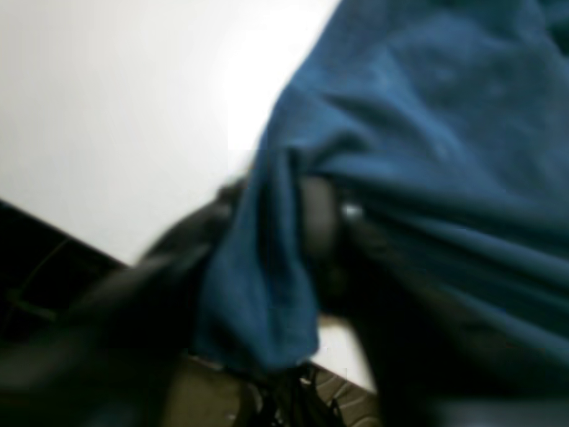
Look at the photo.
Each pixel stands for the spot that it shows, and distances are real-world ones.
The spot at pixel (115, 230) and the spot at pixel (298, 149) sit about 77 mm from each other.
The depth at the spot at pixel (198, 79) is 145 mm.
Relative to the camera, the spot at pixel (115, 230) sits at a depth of 128 mm.
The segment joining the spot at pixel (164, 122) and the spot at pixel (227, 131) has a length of 26 mm.
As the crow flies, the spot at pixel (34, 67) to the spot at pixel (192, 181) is 77 mm.
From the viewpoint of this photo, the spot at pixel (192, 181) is 137 mm away.
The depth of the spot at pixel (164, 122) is 139 mm.
